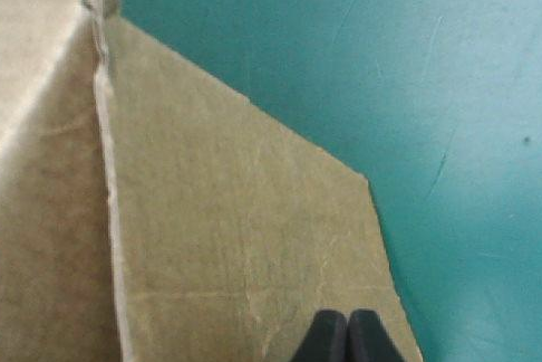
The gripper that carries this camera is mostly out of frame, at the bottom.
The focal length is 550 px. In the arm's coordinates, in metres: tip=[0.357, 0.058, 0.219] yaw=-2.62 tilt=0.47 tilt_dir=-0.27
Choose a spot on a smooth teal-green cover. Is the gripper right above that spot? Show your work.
Smooth teal-green cover: pixel (513, 103)
Where the gripper would land: (443, 265)
Offset right in the image: about 0.028 m
Offset up in the image: about 0.075 m
Image right, in the arm's axes = (cos(yaw), sin(yaw)) = (cos(-2.62), sin(-2.62)) = (-0.867, -0.498)
Image up, in the arm's axes = (-sin(yaw), cos(yaw)) = (0.498, -0.867)
Move = offset right * image right + offset up * image up = 0.028 * (-0.867, -0.498) + 0.075 * (0.498, -0.867) = (0.013, -0.079) m
New position = tip + move = (0.357, 0.058) + (0.013, -0.079) = (0.370, -0.021) m
Length of the move = sqrt(0.013^2 + (-0.079)^2) = 0.080 m
Lined up (within 0.02 m)? 0.080 >= 0.02, so no
